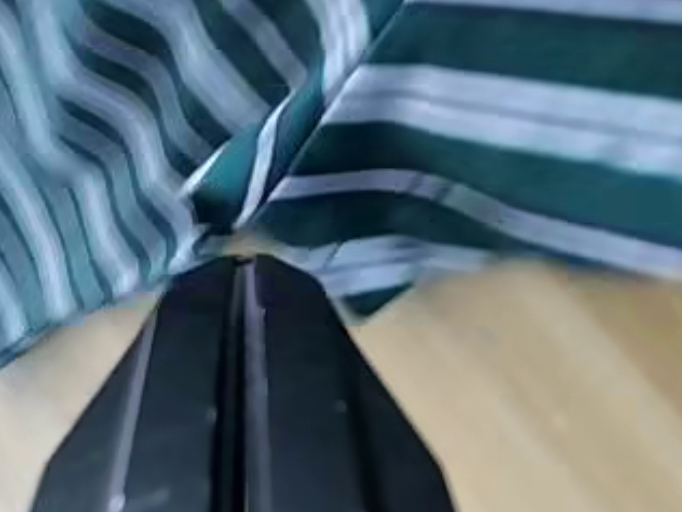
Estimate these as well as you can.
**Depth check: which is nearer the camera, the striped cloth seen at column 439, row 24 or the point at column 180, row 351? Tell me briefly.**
Looks like the point at column 180, row 351.

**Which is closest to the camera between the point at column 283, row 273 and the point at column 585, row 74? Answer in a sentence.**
The point at column 283, row 273 sits closer.

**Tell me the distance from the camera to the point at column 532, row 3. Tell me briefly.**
Approximately 11.9 cm.

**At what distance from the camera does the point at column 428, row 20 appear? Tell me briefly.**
12.4 cm or so.

